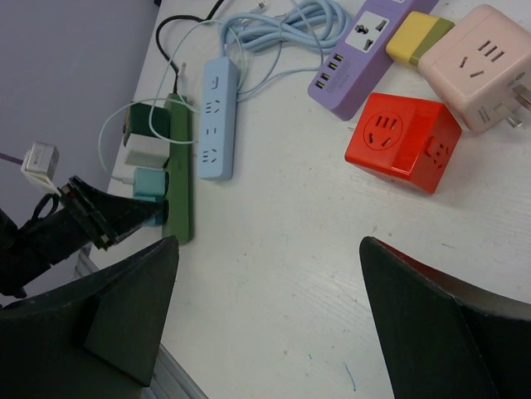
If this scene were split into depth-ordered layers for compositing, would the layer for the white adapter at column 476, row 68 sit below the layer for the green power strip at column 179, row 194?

no

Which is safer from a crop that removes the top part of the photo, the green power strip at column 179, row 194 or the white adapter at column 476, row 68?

the green power strip

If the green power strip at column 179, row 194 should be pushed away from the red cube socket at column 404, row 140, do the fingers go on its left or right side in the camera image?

right

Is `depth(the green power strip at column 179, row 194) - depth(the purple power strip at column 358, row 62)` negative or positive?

positive

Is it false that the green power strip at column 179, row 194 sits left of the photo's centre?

no

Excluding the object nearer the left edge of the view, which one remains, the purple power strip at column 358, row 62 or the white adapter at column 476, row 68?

the white adapter

